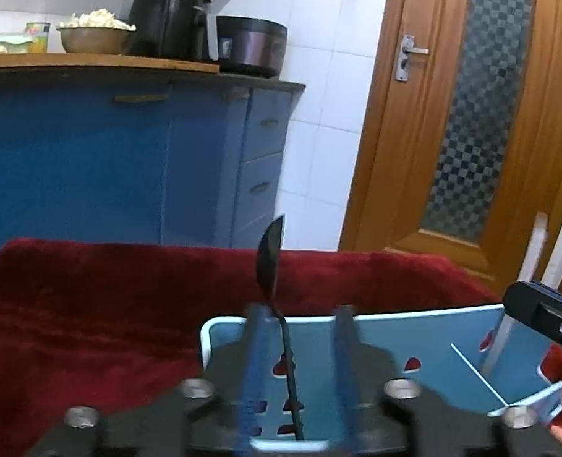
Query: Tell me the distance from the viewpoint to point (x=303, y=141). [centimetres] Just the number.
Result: 148.1
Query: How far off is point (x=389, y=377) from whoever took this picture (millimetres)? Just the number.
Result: 84
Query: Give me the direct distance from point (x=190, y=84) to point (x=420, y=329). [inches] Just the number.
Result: 30.6
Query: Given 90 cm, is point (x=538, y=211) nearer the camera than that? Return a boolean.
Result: False
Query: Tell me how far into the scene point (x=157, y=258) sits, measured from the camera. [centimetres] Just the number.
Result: 38.8
